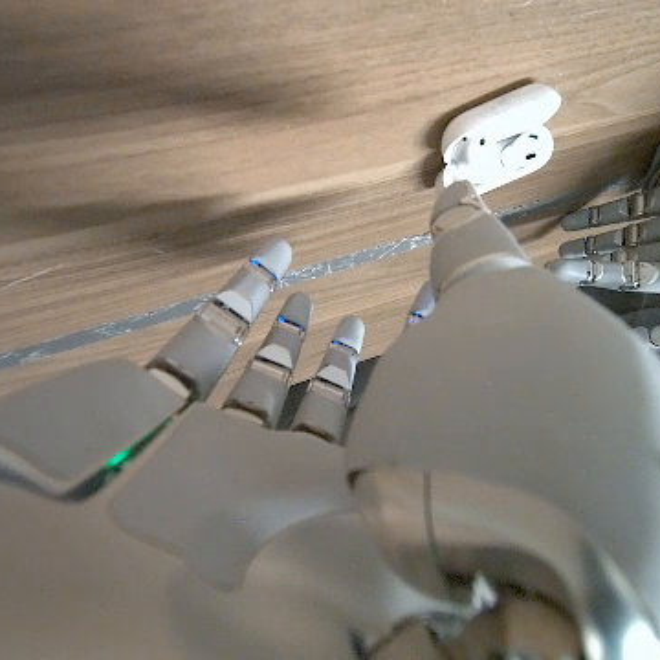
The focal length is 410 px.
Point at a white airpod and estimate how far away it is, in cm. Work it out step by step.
Pixel: (499, 140)
Opposite edges: (484, 105), (516, 179)
Apparent span = sqrt((516 - 484)**2 + (179 - 105)**2) = 81 px
Real span ~ 4.1 cm
Distance from the camera = focal length * real span / apparent span = 410 * 4.1 / 81 = 20.8 cm
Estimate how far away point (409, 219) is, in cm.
27.2
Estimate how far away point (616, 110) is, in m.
0.249
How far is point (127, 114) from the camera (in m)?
0.142
